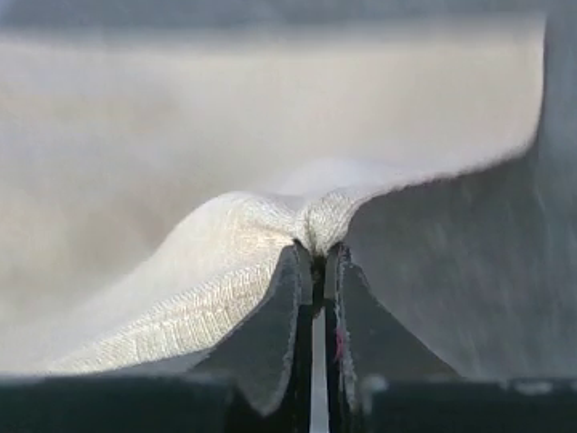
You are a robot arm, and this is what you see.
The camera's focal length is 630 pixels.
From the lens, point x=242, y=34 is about 656 millimeters away.
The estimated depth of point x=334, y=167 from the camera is 519 millimeters.
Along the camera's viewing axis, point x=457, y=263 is 475 millimeters out.
